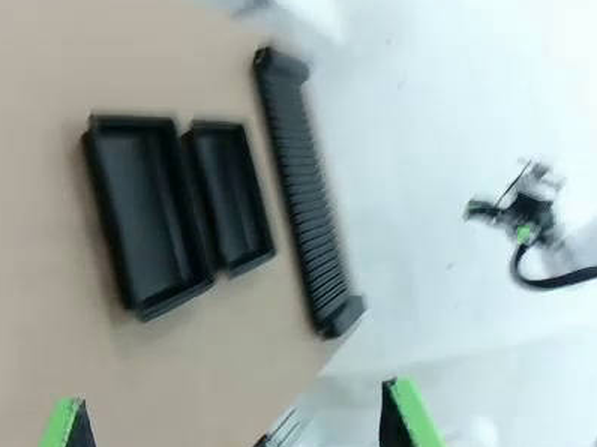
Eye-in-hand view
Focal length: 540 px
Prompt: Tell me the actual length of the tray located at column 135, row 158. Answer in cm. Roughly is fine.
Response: 19 centimetres

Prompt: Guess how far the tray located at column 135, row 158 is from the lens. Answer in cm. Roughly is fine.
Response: 55 centimetres

